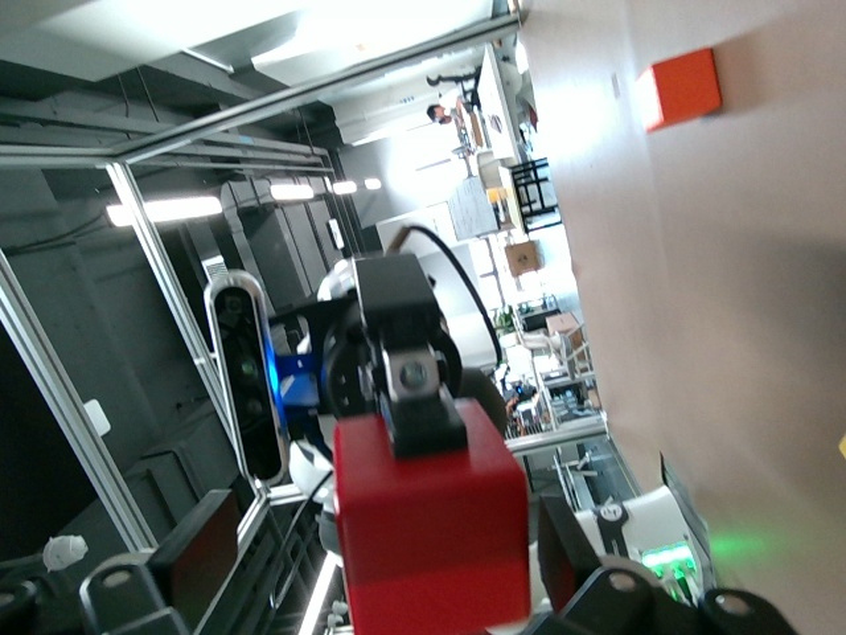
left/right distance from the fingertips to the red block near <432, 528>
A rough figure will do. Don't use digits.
right thirteen millimetres
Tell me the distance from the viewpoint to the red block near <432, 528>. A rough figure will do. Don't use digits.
one hundred fifty-three millimetres
